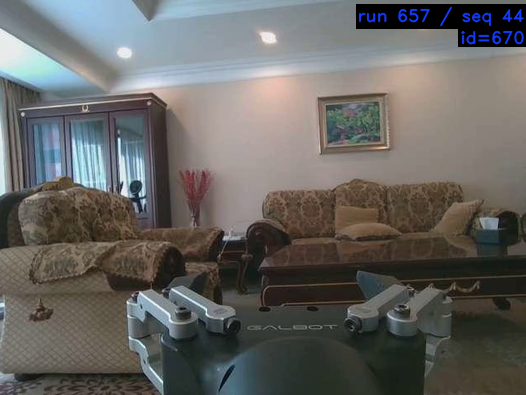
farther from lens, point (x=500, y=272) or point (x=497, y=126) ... Point (x=497, y=126)
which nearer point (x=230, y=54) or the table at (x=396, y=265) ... The table at (x=396, y=265)
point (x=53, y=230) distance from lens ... 1.61 m
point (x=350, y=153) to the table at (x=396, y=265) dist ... 2.31 m
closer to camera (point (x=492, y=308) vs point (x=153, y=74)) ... Point (x=492, y=308)
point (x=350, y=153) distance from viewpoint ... 3.70 m
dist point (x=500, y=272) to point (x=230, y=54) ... 3.26 m
